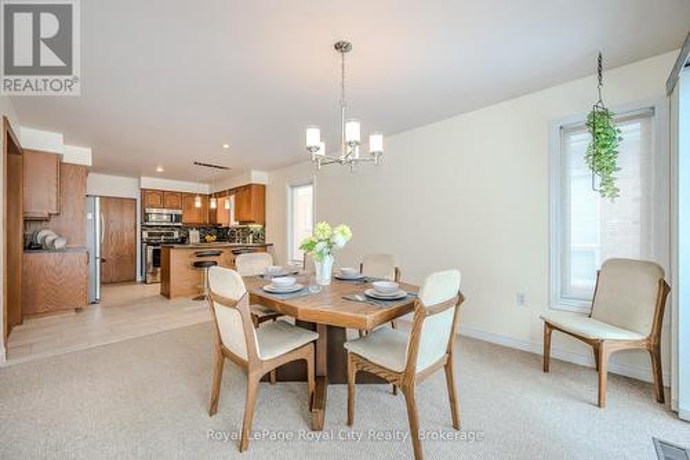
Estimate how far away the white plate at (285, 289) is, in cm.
192.8
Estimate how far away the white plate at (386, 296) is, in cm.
181.9
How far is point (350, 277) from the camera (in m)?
2.520
